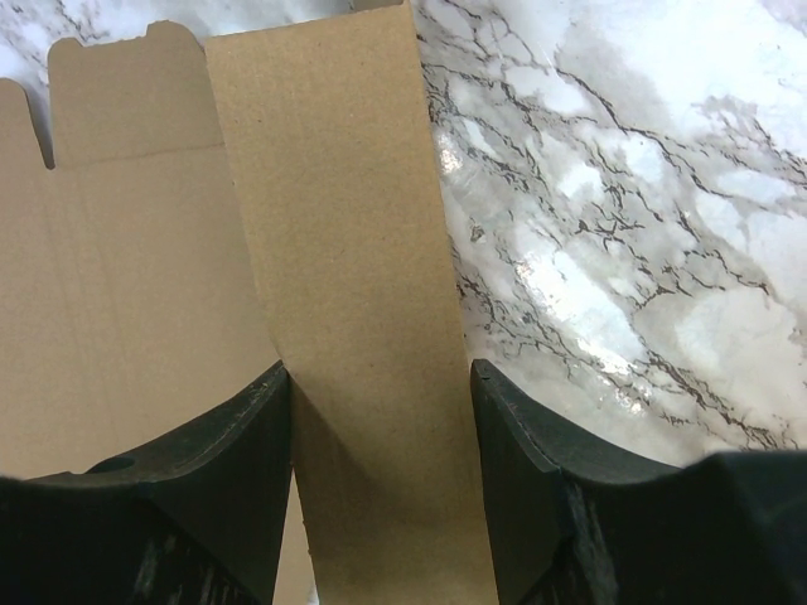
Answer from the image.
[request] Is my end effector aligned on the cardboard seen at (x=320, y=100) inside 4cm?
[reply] no
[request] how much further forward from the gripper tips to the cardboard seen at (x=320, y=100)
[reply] 0.034m.
